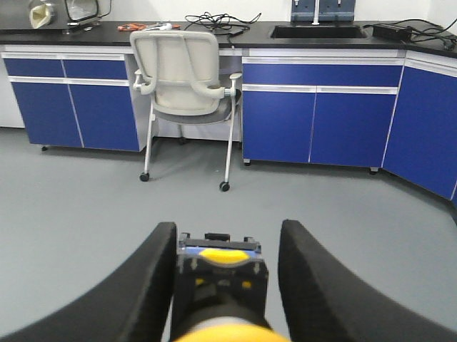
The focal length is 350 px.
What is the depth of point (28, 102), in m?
2.214
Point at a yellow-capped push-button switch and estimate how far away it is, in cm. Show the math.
Pixel: (226, 256)
Opposite edges: (200, 255), (248, 258)
Size in the image = sqrt((248 - 200)^2 + (258 - 255)^2) = 48 px
Physical size: about 1.3 cm
Depth = focal length * physical size / size in the image = 350 * 1.3 / 48 = 9.5 cm
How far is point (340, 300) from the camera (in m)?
0.072
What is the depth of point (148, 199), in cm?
190.7
